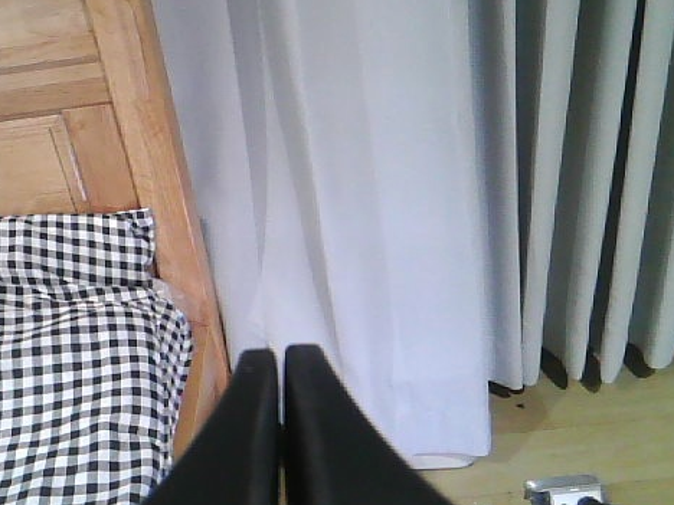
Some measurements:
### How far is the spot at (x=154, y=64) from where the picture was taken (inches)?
Looks like 32.6 in.

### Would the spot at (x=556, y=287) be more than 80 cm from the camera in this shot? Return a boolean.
true

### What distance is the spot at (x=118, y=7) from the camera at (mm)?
781 mm from the camera.

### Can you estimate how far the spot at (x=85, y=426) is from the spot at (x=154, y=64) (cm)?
Just about 41.8 cm.

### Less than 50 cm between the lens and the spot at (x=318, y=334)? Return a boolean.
false

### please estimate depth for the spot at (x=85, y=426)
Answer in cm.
Maybe 69.4 cm.

